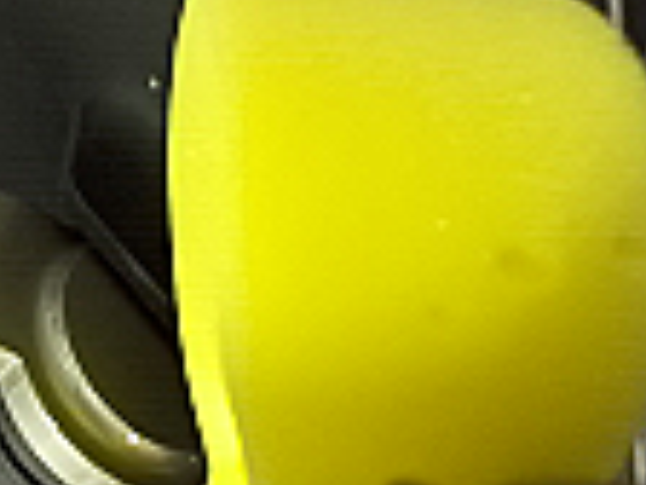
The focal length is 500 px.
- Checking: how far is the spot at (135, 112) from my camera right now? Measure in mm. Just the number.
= 227
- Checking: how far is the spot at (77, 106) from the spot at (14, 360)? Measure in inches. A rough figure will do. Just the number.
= 5
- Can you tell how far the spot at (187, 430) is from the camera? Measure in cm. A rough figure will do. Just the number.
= 18
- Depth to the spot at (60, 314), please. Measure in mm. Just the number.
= 171
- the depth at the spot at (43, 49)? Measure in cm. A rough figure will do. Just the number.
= 24
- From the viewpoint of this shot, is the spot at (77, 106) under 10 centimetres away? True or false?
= False
